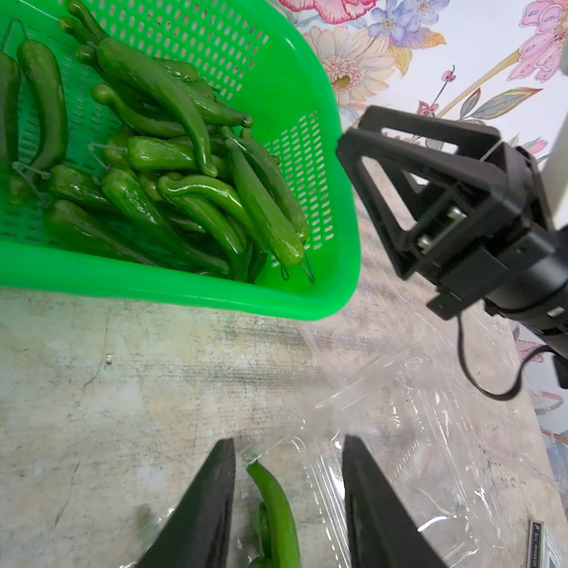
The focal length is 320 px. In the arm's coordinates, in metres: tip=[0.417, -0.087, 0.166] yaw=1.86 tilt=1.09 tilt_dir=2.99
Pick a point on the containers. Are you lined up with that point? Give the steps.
Containers: at (407, 404)
Where the gripper would land if it went straight down: (139, 451)
Offset right in the picture ~ 0.307 m
Offset up in the picture ~ 0.045 m
Picture right, in the arm's axes = (cos(yaw), sin(yaw)) = (cos(1.86), sin(1.86)) = (-0.285, 0.958)
Picture up, in the arm's axes = (-sin(yaw), cos(yaw)) = (-0.958, -0.285)
Move = offset right * picture right + offset up * picture up = 0.307 * (-0.285, 0.958) + 0.045 * (-0.958, -0.285) = (-0.131, 0.281) m
Target = tip + move = (0.417, -0.087) + (-0.131, 0.281) = (0.286, 0.194) m
Length of the move = sqrt((-0.131)**2 + 0.281**2) = 0.310 m
Lined up (within 0.02 m)? 0.310 >= 0.02, so no
